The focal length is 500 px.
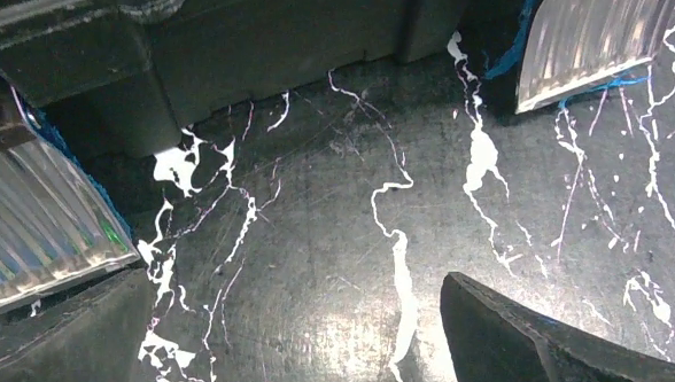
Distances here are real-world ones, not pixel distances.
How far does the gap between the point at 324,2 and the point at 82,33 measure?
0.087 m

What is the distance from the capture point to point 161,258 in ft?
0.599

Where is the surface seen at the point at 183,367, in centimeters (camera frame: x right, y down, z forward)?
(-5.4, 6.2, 16.7)

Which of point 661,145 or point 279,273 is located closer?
point 279,273

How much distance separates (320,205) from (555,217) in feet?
0.298

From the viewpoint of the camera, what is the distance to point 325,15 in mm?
170

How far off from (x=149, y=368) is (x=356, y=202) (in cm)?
9.8

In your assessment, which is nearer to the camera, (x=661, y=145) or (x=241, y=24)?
(x=241, y=24)

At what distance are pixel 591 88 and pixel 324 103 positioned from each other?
0.109 m

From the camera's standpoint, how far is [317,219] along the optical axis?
192 millimetres

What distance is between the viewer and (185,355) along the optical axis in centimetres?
16.9

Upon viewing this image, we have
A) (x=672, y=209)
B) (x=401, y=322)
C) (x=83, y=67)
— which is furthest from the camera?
(x=672, y=209)

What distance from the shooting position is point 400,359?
17.3 centimetres

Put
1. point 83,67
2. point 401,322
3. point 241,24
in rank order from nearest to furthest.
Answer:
1. point 83,67
2. point 241,24
3. point 401,322

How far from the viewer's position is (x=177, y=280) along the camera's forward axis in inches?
7.07

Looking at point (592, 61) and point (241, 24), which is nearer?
point (241, 24)

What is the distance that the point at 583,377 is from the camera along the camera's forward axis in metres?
0.078

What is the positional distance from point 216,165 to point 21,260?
0.078 m

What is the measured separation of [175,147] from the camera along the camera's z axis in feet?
0.660

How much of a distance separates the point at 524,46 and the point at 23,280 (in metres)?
0.193

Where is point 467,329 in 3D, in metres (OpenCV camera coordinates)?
(0.034, 0.036, 0.129)

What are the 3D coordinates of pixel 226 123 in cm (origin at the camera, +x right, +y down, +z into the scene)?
(-4.7, -2.8, 20.7)

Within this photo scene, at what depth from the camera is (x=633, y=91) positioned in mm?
223
